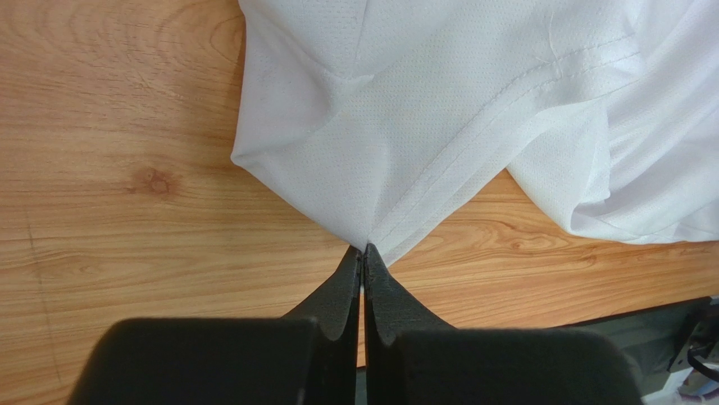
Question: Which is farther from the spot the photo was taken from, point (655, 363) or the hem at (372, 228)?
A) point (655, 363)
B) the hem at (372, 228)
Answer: A)

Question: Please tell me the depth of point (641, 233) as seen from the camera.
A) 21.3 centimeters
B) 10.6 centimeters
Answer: A)

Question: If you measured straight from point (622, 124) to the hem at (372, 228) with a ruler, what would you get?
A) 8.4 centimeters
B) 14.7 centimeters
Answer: B)

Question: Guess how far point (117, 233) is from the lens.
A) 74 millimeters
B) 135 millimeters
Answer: B)

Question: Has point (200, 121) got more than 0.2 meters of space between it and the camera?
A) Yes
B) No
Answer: B)

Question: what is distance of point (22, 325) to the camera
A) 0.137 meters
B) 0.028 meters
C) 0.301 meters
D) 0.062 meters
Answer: A)

